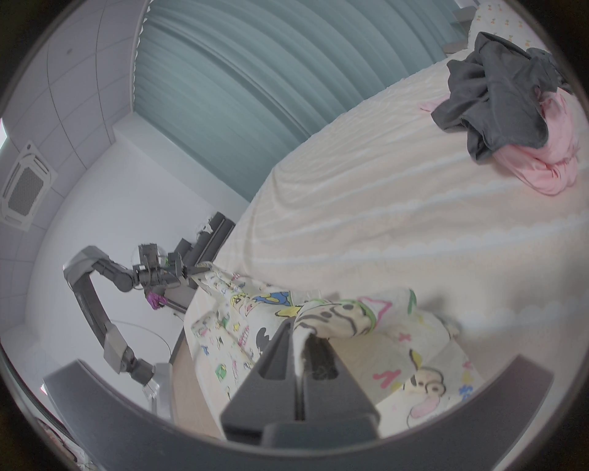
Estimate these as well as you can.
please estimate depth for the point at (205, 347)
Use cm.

33.1 centimetres.

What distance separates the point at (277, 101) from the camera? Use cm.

113.8 centimetres.

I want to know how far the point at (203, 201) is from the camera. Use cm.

220.9 centimetres.

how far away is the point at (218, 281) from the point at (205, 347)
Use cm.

18.9 centimetres.

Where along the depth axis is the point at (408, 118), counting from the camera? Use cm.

30.0 centimetres.

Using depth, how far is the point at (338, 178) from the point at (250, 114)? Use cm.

150.4 centimetres.

